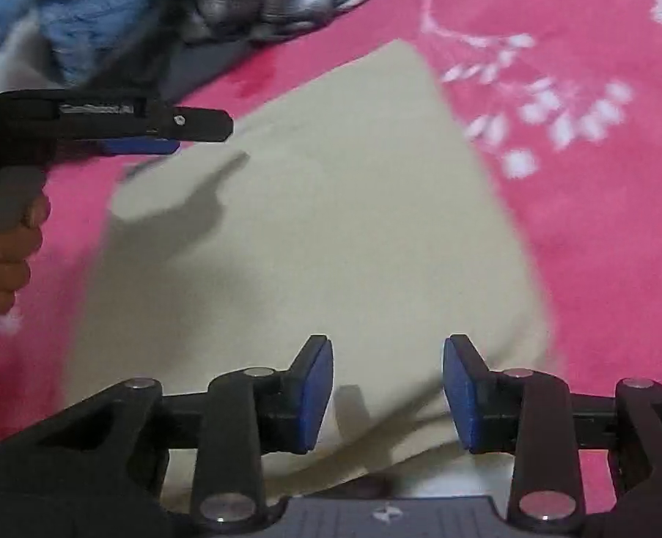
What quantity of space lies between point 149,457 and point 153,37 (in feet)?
1.454

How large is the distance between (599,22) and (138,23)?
372 mm

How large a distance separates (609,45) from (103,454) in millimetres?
349

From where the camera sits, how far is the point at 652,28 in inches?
11.24

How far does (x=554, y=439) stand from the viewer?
7.4cm

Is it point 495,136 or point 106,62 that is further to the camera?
point 106,62

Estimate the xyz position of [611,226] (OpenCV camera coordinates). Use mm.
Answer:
(139, -20, 248)

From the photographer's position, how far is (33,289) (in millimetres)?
431

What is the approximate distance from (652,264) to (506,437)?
184mm

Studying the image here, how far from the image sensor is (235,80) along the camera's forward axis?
0.445 m

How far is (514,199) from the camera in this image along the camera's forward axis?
0.916 ft

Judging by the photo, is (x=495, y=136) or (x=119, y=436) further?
(x=495, y=136)

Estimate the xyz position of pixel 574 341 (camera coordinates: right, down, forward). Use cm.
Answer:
(11.1, 3.5, 23.4)

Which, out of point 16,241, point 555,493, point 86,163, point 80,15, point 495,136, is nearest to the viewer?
point 555,493

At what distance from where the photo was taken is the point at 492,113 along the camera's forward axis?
311 mm

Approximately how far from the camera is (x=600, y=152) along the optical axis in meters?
0.267

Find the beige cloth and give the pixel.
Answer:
(320, 214)

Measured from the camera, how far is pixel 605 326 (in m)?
0.229
